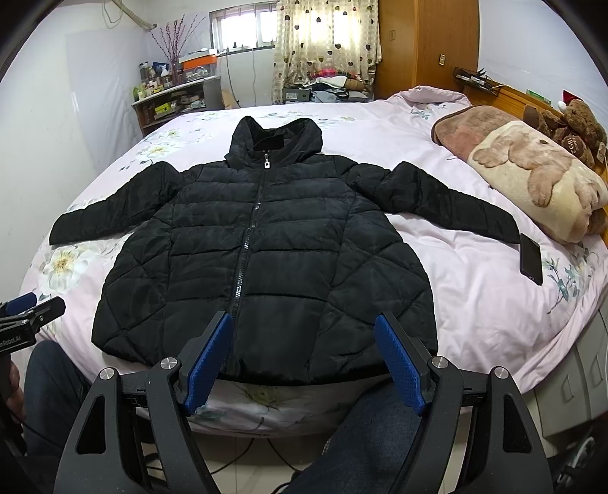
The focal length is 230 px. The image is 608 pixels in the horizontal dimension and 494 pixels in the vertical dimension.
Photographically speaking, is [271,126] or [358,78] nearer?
[271,126]

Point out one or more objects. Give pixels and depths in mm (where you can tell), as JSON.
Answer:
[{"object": "pink floral bed", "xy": [474, 289], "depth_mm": 301}, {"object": "black quilted hooded jacket", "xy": [266, 246], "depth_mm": 338}, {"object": "teddy bear", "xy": [578, 125]}, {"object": "black phone", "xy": [531, 258]}]

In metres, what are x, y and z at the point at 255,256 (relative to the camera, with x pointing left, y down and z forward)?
(0.066, 0.001, 0.326)

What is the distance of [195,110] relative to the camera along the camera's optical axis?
147.1 cm

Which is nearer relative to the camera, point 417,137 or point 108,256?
point 108,256

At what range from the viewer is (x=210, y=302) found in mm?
278

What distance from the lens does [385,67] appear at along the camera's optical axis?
4.428 ft

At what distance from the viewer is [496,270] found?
32.2 centimetres

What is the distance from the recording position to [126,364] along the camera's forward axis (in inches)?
8.85

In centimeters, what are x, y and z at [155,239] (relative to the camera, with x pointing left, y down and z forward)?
(25.5, -2.8, 34.8)

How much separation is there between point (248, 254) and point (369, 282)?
6.73 inches

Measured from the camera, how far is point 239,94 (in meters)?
1.736

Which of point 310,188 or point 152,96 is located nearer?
point 310,188

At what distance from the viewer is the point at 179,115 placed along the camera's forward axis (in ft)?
4.869

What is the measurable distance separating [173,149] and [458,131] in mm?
1076

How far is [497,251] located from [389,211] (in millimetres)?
254

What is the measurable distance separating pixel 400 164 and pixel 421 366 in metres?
0.499

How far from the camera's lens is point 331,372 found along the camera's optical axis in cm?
20.6
